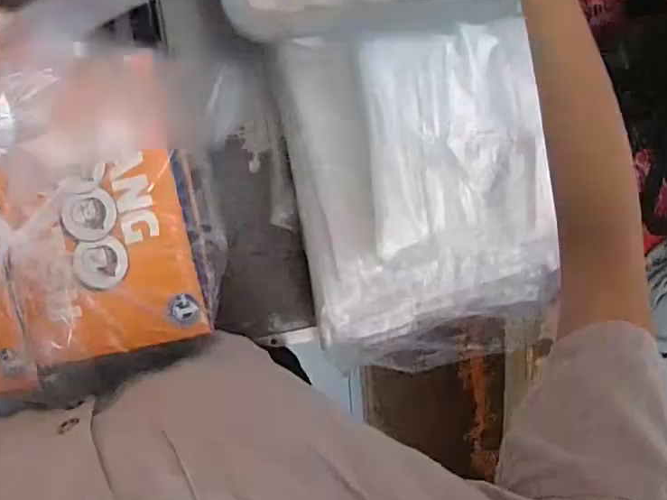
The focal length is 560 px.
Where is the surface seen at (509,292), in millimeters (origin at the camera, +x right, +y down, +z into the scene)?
(197, 49, 593)

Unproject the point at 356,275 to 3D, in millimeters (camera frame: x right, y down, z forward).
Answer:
(22, 23, 517)

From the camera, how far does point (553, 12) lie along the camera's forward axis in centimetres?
32.4

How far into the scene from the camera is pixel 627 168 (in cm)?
31.8

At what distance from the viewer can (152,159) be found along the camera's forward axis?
30.3cm

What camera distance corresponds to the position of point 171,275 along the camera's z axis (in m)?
0.32

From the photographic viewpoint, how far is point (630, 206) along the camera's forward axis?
31.6 cm

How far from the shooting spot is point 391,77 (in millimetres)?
483

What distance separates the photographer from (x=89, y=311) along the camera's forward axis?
29.9 centimetres

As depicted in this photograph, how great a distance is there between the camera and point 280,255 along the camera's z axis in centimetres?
52.1

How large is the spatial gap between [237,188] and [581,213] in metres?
0.31

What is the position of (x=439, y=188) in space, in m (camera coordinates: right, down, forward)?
(0.105, -0.057, 0.535)

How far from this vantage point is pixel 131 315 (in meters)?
0.31
